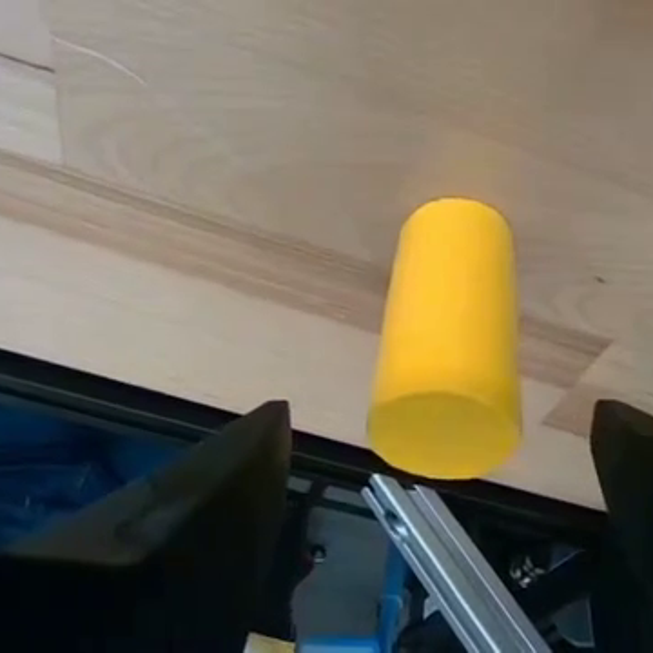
* **tip-to-yellow cylinder block @ (447, 340) offset:** left 0.1 cm, up 1.6 cm, forward 0.3 cm
